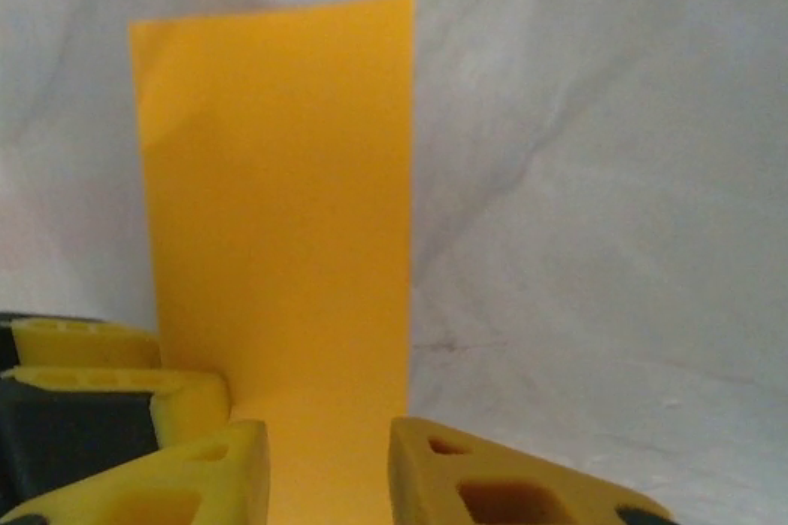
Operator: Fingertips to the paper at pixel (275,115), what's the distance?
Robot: Close to 0.095 m.
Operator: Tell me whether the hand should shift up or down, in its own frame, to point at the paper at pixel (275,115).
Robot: Move the gripper up.
